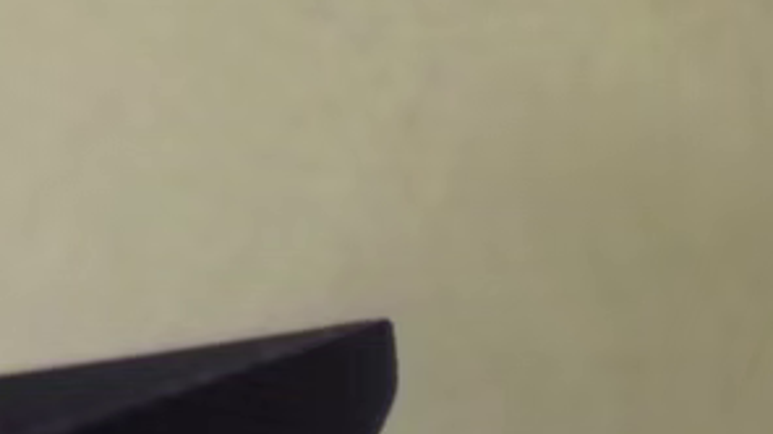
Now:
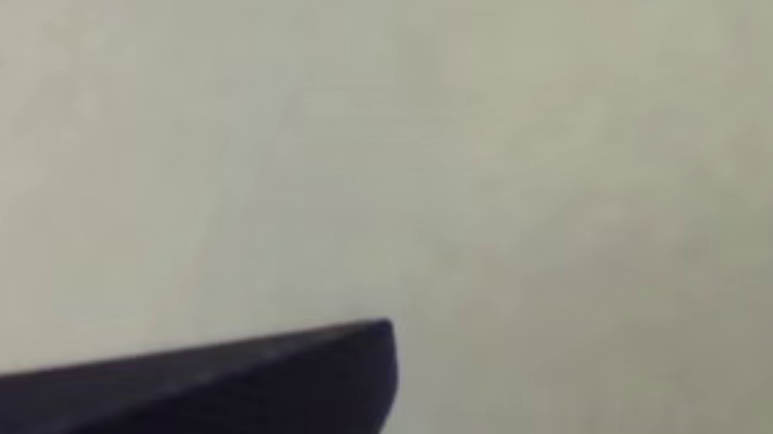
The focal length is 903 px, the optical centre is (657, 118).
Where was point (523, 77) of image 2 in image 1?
out of view
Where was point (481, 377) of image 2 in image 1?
out of view
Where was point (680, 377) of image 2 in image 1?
out of view
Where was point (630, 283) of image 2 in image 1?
out of view
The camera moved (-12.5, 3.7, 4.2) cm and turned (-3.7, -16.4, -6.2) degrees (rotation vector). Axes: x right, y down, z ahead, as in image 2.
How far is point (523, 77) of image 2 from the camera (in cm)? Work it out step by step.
Same point in image 1: out of view, so can't triangulate
Depth by eye ≈ 24.6 cm
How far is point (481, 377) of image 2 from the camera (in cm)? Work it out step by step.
Same point in image 1: out of view, so can't triangulate
Depth by eye ≈ 22.0 cm
